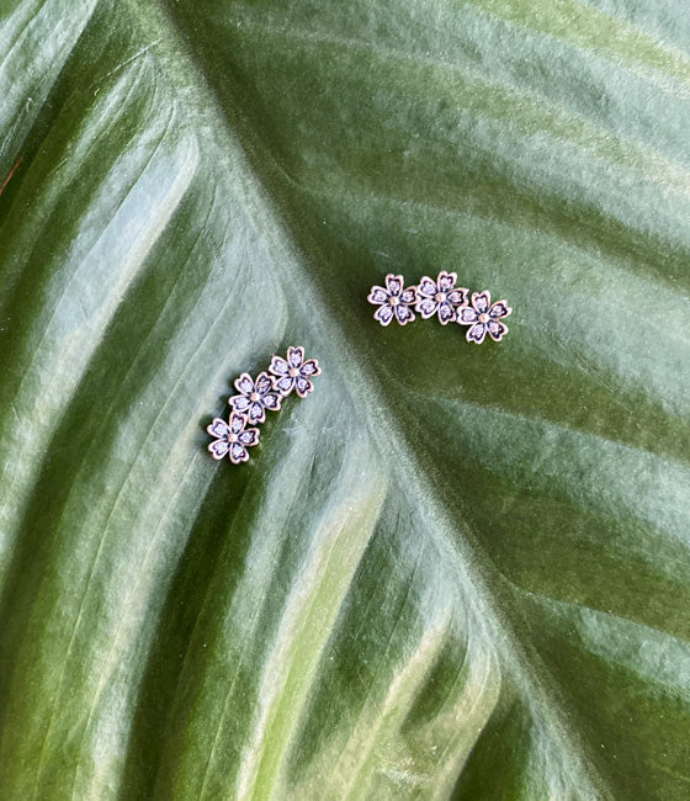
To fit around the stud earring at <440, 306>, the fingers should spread 5 millimetres.
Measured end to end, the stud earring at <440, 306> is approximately 13 millimetres.
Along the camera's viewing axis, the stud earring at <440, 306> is 114 millimetres out.
